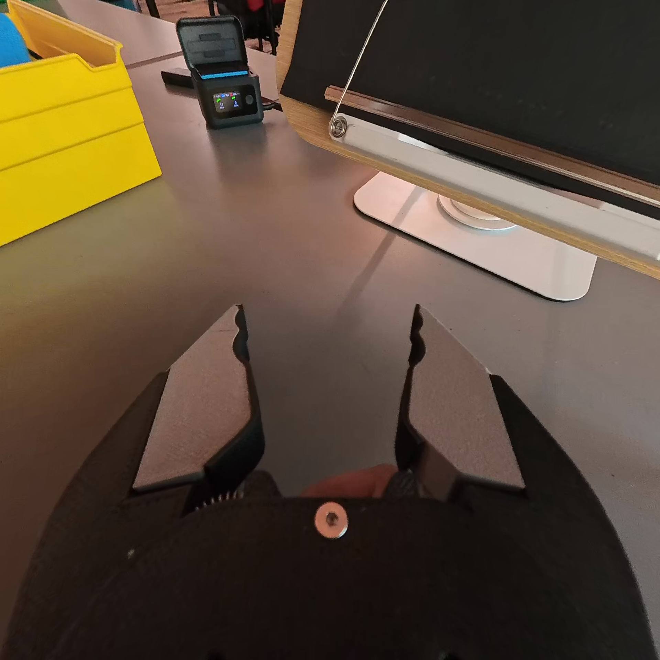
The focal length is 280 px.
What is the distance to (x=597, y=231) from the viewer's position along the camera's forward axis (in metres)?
0.14

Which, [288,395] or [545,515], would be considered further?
[288,395]

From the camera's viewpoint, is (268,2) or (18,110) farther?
(268,2)

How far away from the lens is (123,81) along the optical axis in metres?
0.23

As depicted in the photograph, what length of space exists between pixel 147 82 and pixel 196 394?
604 millimetres

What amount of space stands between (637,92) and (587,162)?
30 mm

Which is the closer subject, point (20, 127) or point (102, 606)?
point (102, 606)

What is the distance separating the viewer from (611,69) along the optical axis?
0.426ft

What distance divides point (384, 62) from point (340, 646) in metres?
0.24

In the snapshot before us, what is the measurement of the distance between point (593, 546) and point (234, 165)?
1.273 feet

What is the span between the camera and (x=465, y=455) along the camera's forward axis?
65 mm

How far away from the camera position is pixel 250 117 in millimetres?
366

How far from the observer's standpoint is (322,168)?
12.71 inches

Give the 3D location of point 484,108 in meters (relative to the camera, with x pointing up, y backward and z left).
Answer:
(0.124, -0.154, -0.086)

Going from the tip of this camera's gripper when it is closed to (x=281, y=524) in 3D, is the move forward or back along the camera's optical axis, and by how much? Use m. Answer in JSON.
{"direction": "back", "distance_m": 0.104}

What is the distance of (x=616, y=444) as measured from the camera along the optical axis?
0.550 ft

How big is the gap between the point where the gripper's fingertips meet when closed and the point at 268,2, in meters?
2.58

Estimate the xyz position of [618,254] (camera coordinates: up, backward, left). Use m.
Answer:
(0.039, -0.145, -0.152)

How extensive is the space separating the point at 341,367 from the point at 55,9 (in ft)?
3.65

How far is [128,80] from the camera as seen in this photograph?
0.23 m

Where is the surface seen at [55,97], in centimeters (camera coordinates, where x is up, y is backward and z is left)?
(17.3, -20.6, 20.5)

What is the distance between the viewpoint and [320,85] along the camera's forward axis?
0.621 ft

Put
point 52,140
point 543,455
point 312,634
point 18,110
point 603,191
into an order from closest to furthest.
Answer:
1. point 312,634
2. point 543,455
3. point 603,191
4. point 18,110
5. point 52,140

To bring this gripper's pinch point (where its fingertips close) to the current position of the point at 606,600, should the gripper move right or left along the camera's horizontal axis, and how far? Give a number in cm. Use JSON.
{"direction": "right", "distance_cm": 4.4}

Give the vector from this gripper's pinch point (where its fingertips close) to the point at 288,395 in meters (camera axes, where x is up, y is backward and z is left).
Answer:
(-0.056, -0.024, 0.026)

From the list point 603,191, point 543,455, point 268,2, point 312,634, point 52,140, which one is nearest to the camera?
point 312,634

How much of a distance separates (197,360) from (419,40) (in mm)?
210
